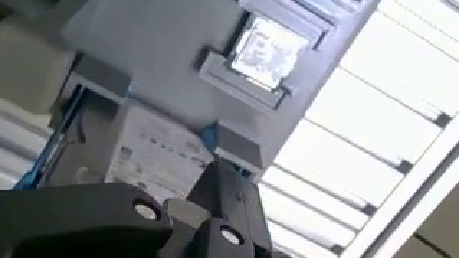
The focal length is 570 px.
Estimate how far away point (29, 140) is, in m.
0.383
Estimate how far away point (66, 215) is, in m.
0.097
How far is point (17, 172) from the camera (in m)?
0.395
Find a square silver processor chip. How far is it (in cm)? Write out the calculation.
Location: (269, 48)
Edge pixels: (239, 39), (294, 68)
Apparent span = √((294 − 239)² + (68 − 39)²) = 62 px
Actual span ≈ 3.6 cm
Distance = focal length × actual span ÷ apparent span = 570 × 3.6 ÷ 62 = 33.1 cm
